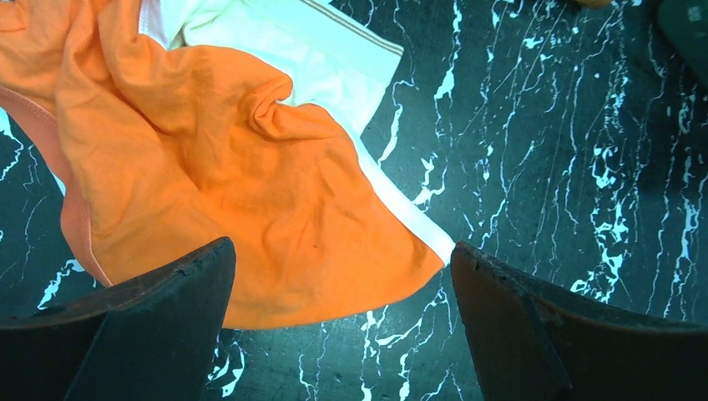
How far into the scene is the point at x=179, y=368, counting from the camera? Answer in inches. ~4 inches.
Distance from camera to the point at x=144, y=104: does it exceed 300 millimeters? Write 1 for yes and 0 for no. 0
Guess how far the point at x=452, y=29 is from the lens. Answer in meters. ~0.30 meters.
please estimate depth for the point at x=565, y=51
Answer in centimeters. ~34 centimeters.
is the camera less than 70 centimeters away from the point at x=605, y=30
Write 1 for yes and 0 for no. 1
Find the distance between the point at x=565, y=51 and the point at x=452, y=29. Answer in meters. ~0.12 meters.
